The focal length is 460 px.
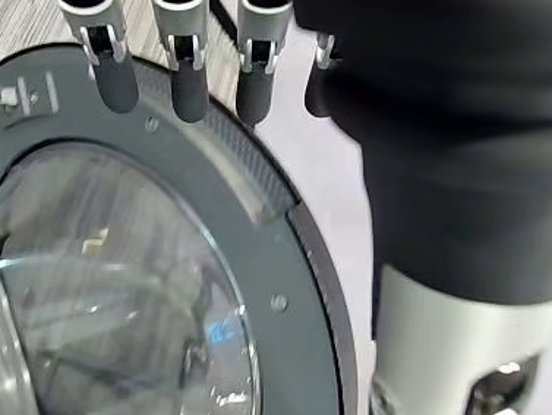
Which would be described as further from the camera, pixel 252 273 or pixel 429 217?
pixel 252 273

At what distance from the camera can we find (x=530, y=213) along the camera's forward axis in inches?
2.64

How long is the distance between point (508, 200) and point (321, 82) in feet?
0.109

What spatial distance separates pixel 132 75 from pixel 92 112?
0.191 meters

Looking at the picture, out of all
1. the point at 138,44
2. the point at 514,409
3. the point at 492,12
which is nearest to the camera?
the point at 492,12

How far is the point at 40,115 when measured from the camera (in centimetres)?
36.8

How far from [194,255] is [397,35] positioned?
0.280 meters

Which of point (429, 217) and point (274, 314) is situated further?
point (274, 314)

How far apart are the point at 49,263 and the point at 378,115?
37.7cm

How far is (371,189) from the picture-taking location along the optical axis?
0.263ft

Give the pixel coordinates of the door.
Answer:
(133,320)

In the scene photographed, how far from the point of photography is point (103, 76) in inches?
6.35

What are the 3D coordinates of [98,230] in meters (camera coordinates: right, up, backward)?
(-0.141, -0.019, -0.356)

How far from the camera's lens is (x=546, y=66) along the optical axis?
0.055 meters

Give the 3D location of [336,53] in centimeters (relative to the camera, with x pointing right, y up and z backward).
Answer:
(0.9, 2.4, -7.3)

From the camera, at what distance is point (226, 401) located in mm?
334

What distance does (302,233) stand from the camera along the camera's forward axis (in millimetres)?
281

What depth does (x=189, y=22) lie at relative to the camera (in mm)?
149
